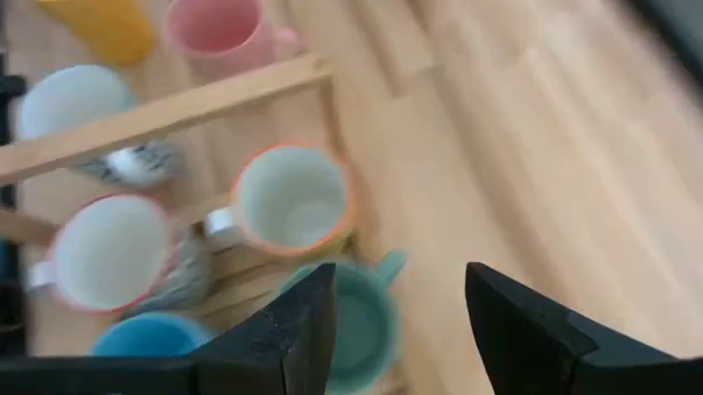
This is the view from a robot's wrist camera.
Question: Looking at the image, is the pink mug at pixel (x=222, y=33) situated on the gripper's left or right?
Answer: Left

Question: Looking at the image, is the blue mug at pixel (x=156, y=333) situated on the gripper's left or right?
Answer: Left

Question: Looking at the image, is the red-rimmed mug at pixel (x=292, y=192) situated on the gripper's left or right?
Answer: Left

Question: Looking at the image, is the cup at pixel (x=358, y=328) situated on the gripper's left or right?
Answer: Left

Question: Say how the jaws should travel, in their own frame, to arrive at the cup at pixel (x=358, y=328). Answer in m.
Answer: Left 0.022 metres, then down 0.154 metres, then forward 0.176 metres

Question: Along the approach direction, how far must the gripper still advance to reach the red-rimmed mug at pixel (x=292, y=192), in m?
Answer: Approx. 0.215 metres

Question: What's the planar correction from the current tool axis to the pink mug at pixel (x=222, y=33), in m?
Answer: Left 0.161 metres, then up 0.091 metres

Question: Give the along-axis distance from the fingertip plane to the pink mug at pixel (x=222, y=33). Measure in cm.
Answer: Approx. 32.1 centimetres

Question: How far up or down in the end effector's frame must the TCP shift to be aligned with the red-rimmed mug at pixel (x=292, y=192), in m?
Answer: Down 0.044 metres

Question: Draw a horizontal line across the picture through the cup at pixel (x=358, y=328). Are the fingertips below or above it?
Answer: Above

